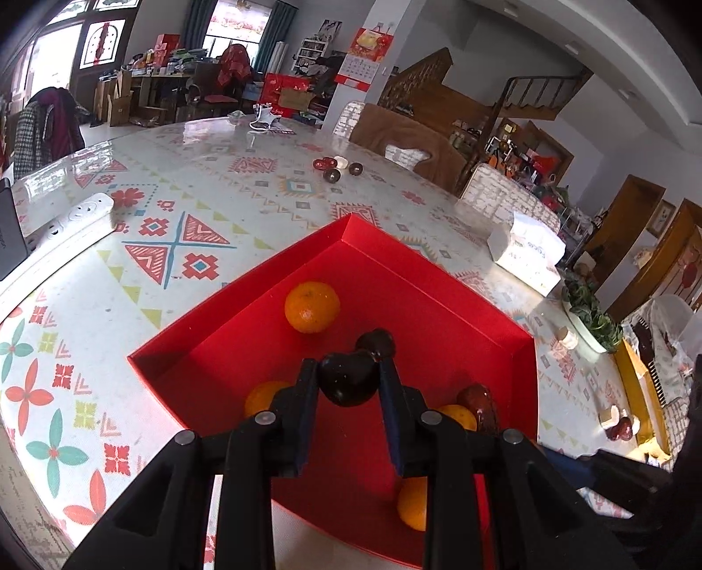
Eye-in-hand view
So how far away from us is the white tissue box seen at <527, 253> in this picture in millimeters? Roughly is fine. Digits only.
393
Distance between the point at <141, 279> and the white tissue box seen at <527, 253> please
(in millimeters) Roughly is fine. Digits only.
519
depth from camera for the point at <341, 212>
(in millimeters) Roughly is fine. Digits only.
348
